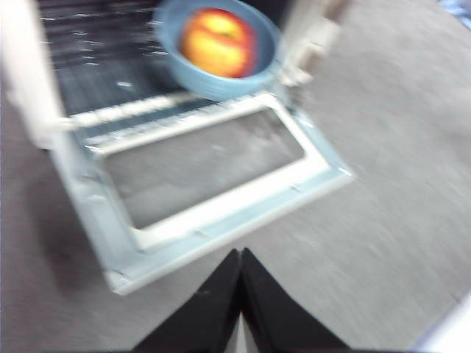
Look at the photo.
Question: Tell me how much farther the gripper must advance to line up with the blue bowl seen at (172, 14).
Answer: 11.0 inches

Question: How far am I from the apple, measured at the fingertips?
Answer: 11.4 inches

Question: In the camera's picture, would you move the gripper up or down to point at the blue bowl?
Answer: up

Question: In this wrist-cam shot, is the blue bowl on the left or the right side of the fingers?
Answer: left

